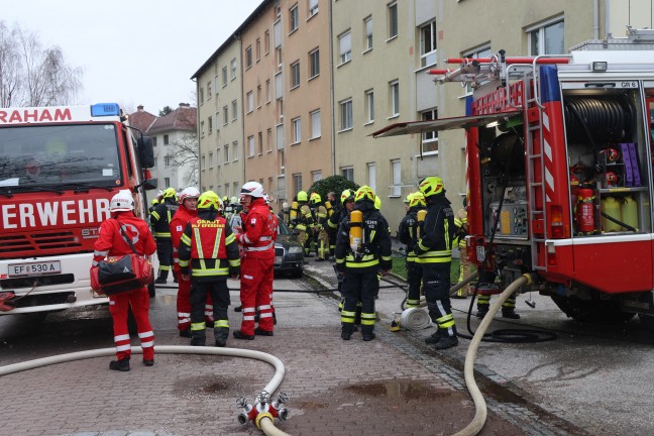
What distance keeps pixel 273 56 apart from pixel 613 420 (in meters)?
34.3

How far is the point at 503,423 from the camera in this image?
506 cm

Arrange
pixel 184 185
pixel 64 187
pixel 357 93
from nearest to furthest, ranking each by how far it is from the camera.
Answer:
pixel 64 187 → pixel 357 93 → pixel 184 185

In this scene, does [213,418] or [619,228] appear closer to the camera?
[213,418]

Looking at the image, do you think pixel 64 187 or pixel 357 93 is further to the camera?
pixel 357 93

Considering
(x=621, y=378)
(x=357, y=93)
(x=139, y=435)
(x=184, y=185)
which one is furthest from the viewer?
(x=184, y=185)

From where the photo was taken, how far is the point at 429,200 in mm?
7863

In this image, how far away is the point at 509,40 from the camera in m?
17.0

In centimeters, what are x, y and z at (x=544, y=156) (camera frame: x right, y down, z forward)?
(218, -61, 695)

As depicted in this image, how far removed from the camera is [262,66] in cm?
3959

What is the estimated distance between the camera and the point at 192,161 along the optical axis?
69125 millimetres

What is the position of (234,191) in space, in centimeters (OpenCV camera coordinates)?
(-639, -185, 4794)

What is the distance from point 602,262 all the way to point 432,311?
74.0 inches

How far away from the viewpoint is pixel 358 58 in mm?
26281

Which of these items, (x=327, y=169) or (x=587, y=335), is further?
(x=327, y=169)

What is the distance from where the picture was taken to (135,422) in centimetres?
516

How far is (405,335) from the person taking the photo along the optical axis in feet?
28.0

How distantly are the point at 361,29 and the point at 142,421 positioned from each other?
22.5 meters

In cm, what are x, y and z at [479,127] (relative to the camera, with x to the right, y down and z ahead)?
(190, -112, 861)

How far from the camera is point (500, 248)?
814cm

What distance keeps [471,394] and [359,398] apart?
3.00ft

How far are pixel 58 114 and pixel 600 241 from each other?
6.25 metres

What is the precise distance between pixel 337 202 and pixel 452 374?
1352cm
